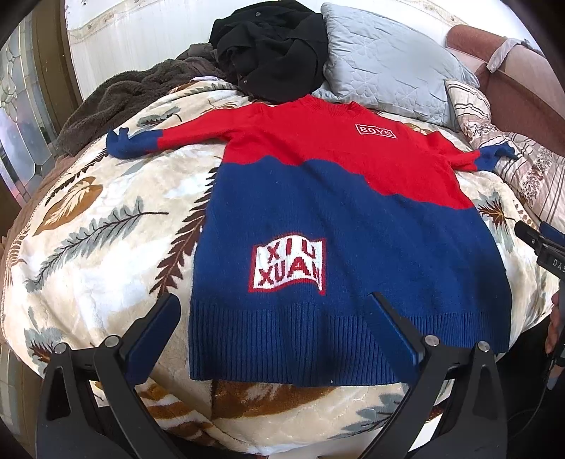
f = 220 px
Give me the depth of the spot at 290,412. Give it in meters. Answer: 0.115 m
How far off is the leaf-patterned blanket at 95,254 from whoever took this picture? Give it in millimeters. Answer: 185 mm
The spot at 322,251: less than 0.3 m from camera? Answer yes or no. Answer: yes
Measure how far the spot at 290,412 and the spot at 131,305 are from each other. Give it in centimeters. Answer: 15.5 cm
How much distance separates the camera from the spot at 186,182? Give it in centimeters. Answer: 26.0 cm
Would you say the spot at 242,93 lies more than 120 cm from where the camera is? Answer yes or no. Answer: no
